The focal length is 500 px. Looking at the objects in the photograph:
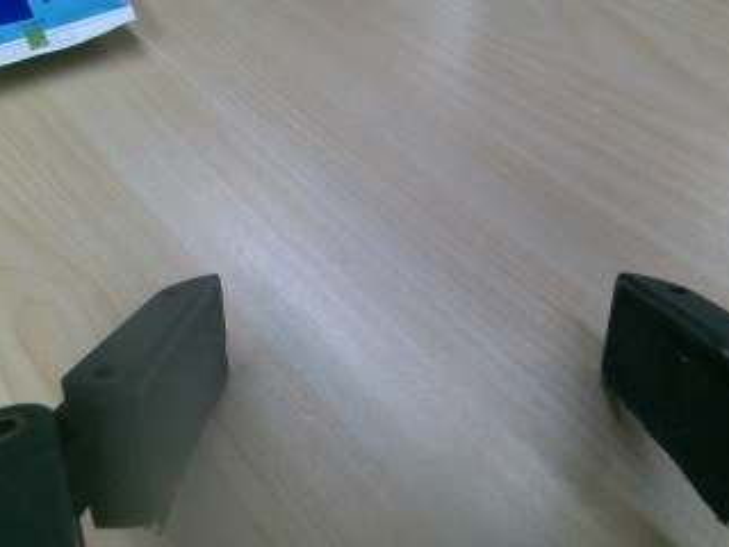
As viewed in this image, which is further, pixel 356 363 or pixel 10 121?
pixel 10 121

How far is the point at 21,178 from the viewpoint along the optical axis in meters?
0.131

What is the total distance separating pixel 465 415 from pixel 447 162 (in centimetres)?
6.6

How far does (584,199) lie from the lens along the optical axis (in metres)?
0.124

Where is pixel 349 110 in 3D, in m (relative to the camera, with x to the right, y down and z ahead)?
(-0.004, -0.046, 0.141)

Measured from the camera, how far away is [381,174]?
12.9 cm

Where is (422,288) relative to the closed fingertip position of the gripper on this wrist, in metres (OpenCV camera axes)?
(0.003, -0.003, 0.001)

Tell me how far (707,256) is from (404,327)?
0.246ft

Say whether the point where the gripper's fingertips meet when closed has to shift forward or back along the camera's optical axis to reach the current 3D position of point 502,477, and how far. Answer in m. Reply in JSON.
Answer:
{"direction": "back", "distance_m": 0.018}

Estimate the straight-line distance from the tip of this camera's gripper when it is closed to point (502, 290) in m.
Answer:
0.021

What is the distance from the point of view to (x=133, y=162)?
133 millimetres

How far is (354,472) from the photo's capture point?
0.095 m

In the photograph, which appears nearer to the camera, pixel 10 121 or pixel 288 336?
pixel 288 336

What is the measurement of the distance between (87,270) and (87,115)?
0.053m

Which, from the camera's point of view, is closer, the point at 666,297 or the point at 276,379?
the point at 666,297

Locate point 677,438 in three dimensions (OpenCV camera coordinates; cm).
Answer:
(4.7, 2.5, 7.3)

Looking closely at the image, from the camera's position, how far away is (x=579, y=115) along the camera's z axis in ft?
0.454

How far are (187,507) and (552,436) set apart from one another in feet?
0.234

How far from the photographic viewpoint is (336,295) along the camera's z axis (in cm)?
11.3

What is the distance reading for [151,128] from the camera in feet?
0.455

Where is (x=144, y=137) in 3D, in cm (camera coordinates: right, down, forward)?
(-6.1, -3.8, 13.7)

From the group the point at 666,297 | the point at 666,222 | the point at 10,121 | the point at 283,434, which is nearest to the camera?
the point at 666,297

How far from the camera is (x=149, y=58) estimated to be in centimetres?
15.4

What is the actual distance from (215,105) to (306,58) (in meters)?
0.032

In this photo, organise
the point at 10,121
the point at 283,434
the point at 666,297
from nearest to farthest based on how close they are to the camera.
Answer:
the point at 666,297
the point at 283,434
the point at 10,121

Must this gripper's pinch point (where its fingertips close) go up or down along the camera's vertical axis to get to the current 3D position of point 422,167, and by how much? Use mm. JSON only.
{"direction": "up", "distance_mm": 34}
